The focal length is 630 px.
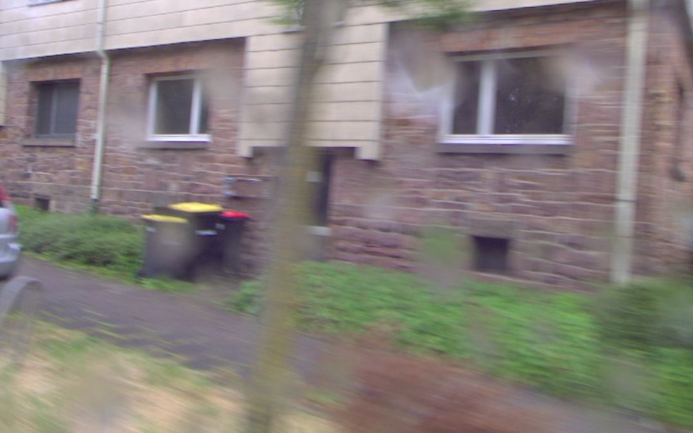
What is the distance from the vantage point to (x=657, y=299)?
610cm

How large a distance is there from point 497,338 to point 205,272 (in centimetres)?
472

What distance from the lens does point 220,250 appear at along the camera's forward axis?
9675 mm

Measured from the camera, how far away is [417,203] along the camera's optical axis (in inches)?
340

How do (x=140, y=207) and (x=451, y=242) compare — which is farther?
(x=140, y=207)

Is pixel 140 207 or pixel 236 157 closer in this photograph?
pixel 236 157

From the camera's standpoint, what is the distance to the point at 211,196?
420 inches

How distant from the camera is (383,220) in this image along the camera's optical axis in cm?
890

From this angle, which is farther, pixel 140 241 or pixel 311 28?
pixel 140 241

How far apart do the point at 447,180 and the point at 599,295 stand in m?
2.39

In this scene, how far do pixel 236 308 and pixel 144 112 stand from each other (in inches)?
227

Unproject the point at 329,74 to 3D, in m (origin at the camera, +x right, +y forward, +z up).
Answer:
(-0.08, 3.12, 0.67)

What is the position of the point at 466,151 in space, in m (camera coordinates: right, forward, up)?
(1.58, 8.23, 0.82)

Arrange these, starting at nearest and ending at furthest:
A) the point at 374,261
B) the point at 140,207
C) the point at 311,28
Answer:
1. the point at 311,28
2. the point at 374,261
3. the point at 140,207

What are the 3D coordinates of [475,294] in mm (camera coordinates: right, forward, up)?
(1431, 6943, -832)

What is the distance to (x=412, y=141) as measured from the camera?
869 cm

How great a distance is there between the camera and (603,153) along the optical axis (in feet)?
24.1

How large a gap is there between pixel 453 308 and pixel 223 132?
568cm

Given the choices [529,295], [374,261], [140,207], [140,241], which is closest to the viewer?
[529,295]

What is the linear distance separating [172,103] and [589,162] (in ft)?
29.4

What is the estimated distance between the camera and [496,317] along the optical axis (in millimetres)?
6172

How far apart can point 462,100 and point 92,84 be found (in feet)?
23.4

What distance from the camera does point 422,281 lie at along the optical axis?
743cm
